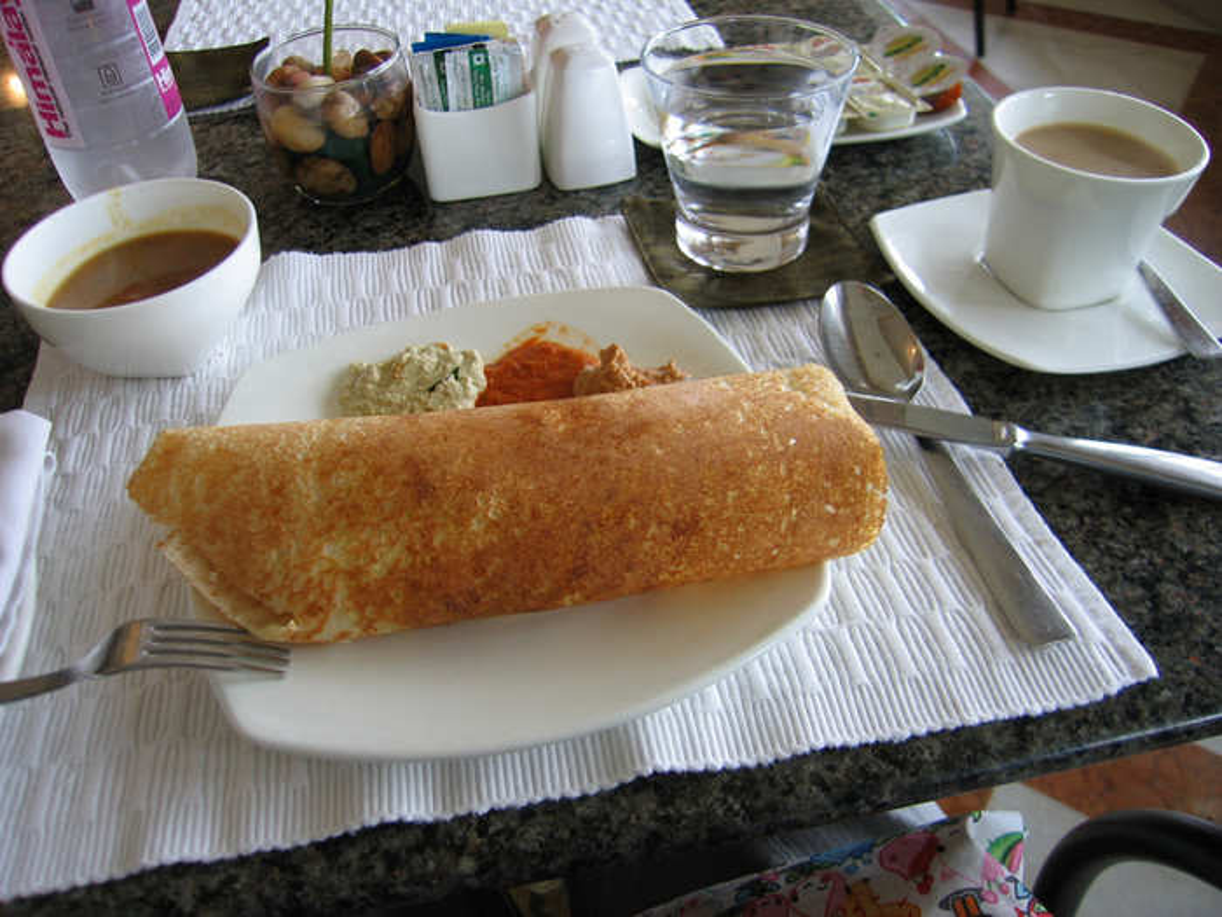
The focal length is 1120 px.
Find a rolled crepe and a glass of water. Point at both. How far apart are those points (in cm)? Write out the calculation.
Rolled crepe: pixel (510, 502), depth ≈ 37.6 cm
Glass of water: pixel (748, 131), depth ≈ 52.2 cm
Difference across the image ≈ 19.4 cm
Depth difference = 52.2 − 37.6 = 14.6 cm
Total distance = √(difference across the image² + depth difference²) = √(19.4² + 14.6²) = 24.3 cm
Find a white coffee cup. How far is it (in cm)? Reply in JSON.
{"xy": [1077, 205], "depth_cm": 46.0}
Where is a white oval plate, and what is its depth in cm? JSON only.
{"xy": [507, 650], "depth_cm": 37.1}
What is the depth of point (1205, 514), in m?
0.43
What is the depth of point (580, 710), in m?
0.35
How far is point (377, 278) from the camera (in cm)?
54.8
